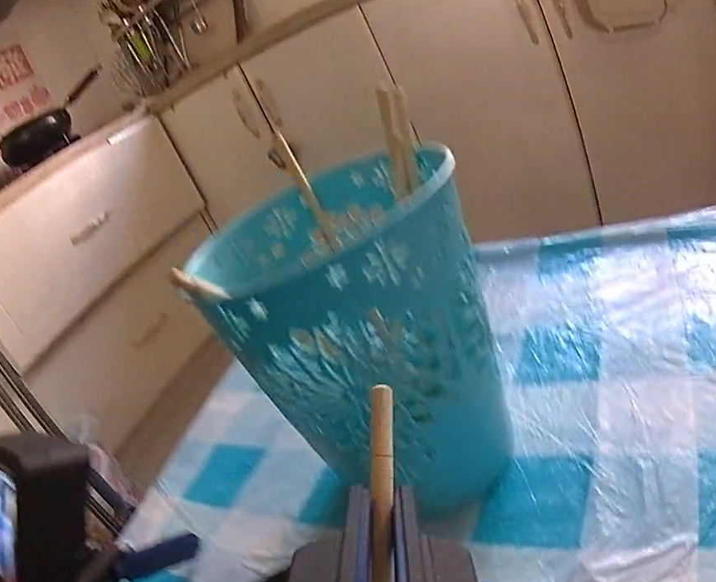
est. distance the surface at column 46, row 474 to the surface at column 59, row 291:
112.6cm.
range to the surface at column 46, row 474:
13.9cm.
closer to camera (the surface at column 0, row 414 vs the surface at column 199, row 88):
The surface at column 0, row 414.
